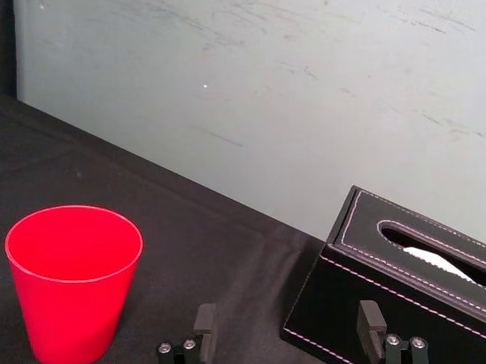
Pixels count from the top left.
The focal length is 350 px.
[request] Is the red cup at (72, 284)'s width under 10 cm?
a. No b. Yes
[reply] b.
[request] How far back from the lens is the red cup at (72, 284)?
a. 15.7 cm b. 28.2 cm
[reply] a.
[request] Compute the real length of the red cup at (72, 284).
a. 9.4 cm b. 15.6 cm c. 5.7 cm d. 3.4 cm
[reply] a.
